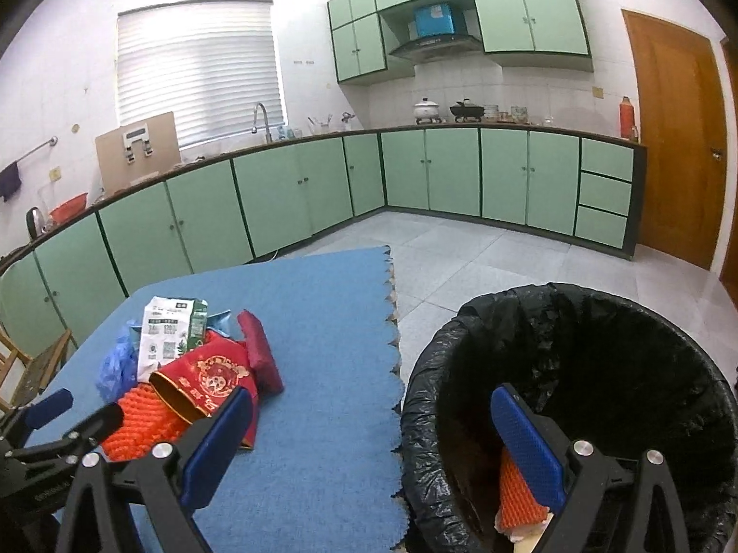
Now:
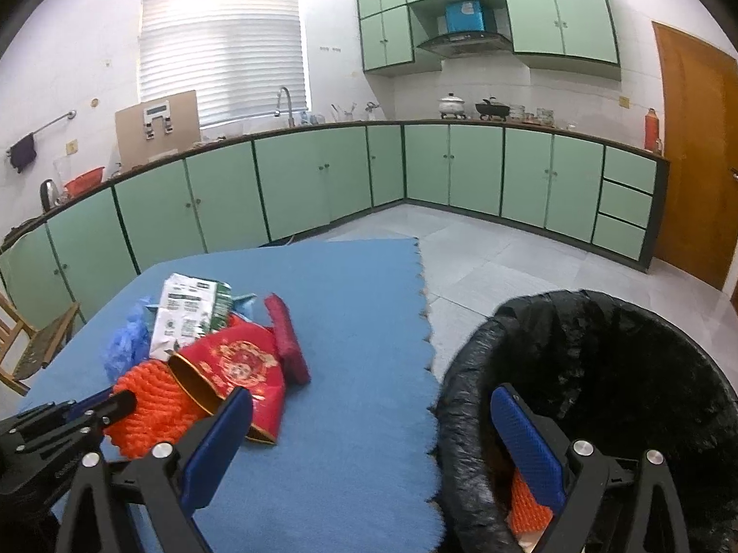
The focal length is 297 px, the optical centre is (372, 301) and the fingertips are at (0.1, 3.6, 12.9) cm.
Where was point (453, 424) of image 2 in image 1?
[412, 422]
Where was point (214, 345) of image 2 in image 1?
[192, 361]
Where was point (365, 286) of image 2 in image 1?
[336, 297]
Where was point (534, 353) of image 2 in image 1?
[501, 349]
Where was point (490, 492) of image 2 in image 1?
[447, 484]
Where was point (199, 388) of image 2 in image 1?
[179, 401]
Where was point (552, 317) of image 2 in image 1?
[518, 312]
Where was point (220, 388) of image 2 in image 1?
[197, 401]
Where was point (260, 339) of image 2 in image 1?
[233, 353]
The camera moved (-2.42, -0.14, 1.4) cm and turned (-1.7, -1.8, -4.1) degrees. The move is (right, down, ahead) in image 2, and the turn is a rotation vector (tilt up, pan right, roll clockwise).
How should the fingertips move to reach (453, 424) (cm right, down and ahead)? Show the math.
Match in image 1: (412, 422)
Lens distortion: too large to triangulate
Estimated depth: about 17.1 cm
Right of the camera: about 5.1 cm
Down from the camera: about 7.7 cm
Offset = (right, down, depth) - fingertips = (5.1, 7.7, 17.1) - (0.1, 3.6, 12.9) = (5.0, 4.1, 4.2) cm
Would closing now pinch that exact spot? no
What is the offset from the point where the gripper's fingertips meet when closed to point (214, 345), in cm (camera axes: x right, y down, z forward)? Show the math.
Match in image 1: (192, 361)
Lens distortion: too large to triangulate
Estimated depth: about 19.8 cm
Right of the camera: about -11.8 cm
Down from the camera: about 3.2 cm
Offset = (right, down, depth) - fingertips = (-11.8, 3.2, 19.8) - (0.1, 3.6, 12.9) = (-11.9, -0.4, 6.9) cm
Would closing now pinch that exact spot? no
